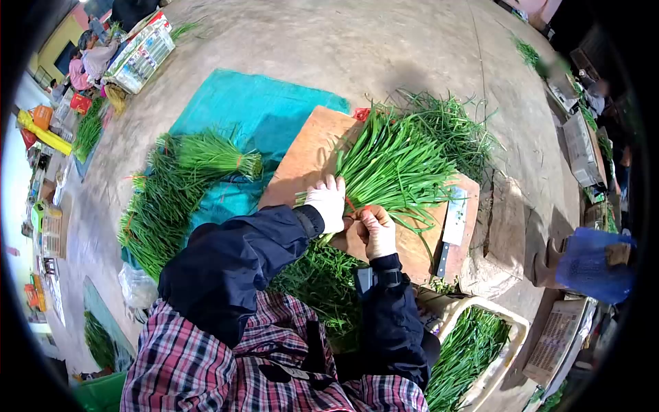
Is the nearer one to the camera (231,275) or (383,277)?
(231,275)

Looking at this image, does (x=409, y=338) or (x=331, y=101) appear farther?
(x=331, y=101)

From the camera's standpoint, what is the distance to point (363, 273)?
0.364 metres

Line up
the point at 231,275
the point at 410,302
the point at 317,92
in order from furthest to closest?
the point at 317,92, the point at 410,302, the point at 231,275

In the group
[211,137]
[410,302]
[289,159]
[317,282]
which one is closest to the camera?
[410,302]

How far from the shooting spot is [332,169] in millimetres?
562

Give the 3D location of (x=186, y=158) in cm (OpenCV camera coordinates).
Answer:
(-63.0, -16.5, 80.8)

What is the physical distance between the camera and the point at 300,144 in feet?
1.902

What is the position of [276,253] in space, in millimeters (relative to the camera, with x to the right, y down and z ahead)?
(-66, 82, 276)

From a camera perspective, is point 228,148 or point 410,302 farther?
point 228,148

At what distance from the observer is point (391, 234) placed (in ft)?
1.284

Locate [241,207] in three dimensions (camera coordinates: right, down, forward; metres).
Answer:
(-0.344, 0.056, 0.825)

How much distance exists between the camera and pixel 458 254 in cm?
50.1

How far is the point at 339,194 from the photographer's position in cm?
45.8

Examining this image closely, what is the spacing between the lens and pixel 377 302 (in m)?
0.330

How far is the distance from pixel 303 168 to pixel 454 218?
0.458m

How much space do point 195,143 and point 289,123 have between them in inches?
18.16

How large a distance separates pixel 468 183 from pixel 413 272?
334 millimetres

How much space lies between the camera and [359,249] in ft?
1.702

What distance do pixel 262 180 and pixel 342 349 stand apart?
76.0 cm

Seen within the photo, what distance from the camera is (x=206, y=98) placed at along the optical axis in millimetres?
975

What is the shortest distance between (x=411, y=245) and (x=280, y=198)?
1.225ft

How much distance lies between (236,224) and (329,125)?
431mm
